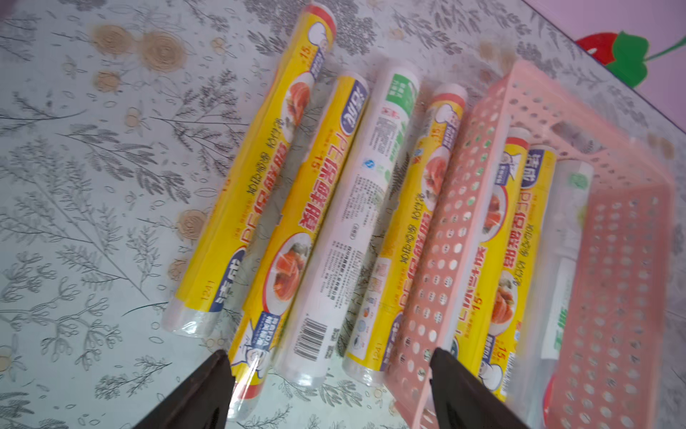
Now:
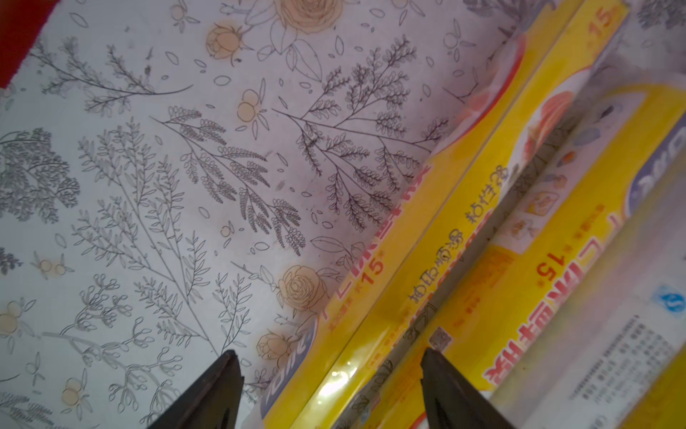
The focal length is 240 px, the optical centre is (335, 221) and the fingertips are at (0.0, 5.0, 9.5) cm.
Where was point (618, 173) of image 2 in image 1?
[334, 114]
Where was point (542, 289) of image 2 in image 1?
[316, 173]
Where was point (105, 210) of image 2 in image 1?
[22, 203]
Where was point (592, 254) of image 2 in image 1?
[334, 152]
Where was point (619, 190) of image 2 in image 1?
[337, 121]
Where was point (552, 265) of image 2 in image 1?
[317, 161]
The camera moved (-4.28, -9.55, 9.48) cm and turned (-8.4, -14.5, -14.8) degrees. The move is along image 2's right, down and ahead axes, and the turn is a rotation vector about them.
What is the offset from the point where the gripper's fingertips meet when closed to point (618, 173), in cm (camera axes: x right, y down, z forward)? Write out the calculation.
Match in image 1: (334, 114)
Lens distortion: small
Without the rotation = (334, 114) rotated by (8.4, 14.5, 14.8) degrees = (435, 74)
Parallax in x = 435 - 618 = -183 px
Pixels from centre = 435 - 335 = 100 px
Depth = (focal length · move right - pixels from centre · move ahead) / parallax = (240 · (-4.28) - 100 · 9.48) / (-183) = (-1027.2 - 948) / (-183) = -1975.2 / (-183) = 10.8 cm
Right of the camera = (x - centre x) · depth / focal length = (618 - 335) · 10.8 / 240 = 12.7 cm
Down from the camera = (y - centre y) · depth / focal length = (173 - 221) · 10.8 / 240 = -2.2 cm
From the fingertips = (right, down, depth) - fingertips = (12.7, -2.2, 10.8) - (0.0, 5.0, 9.5) = (12.7, -7.2, 1.3) cm
Between the fingers? no
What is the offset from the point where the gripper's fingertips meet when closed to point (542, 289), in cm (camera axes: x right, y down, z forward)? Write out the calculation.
Match in image 1: (316, 173)
Lens distortion: small
Without the rotation = (316, 173) rotated by (8.4, 14.5, 14.8) degrees = (396, 139)
Parallax in y = 139 - 289 = -150 px
Pixels from centre = 139 - 221 = -82 px
Depth = (focal length · move down - pixels from centre · move ahead) / parallax = (240 · (-9.55) - (-82) · 9.48) / (-150) = (-2292 - (-777.36)) / (-150) = -1514.64 / (-150) = 10.1 cm
Right of the camera ≈ 8.8 cm
Down from the camera ≈ 2.7 cm
From the fingertips = (right, down, depth) - fingertips = (8.8, 2.7, 10.1) - (0.0, 5.0, 9.5) = (8.8, -2.3, 0.6) cm
Between the fingers? no
